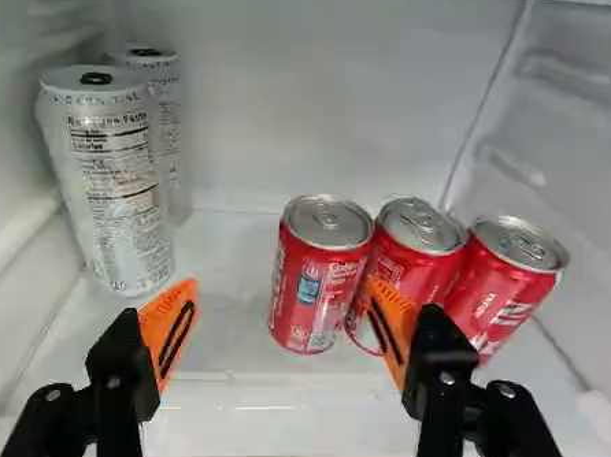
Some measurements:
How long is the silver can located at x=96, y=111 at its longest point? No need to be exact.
roughly 0.16 meters
